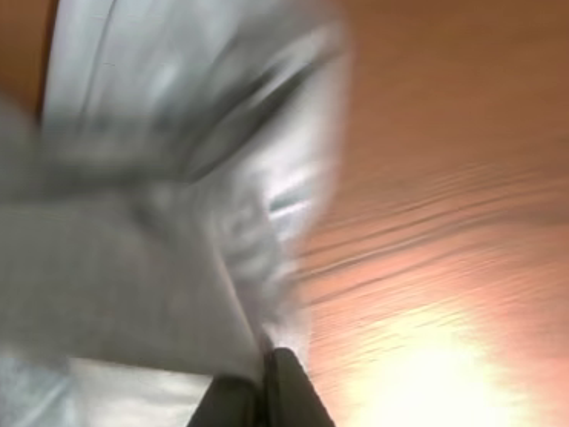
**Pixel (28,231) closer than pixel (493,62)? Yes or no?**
yes

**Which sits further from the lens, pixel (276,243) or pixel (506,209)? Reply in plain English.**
Of the pair pixel (506,209) and pixel (276,243), the one farther out is pixel (506,209).

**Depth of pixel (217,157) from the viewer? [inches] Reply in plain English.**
Pixel (217,157) lies at roughly 7.5 inches from the camera.

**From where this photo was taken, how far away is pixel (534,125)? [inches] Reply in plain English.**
The distance between the lens and pixel (534,125) is 9.5 inches.

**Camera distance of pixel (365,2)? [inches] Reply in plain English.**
From the lens, pixel (365,2) is about 8.3 inches away.

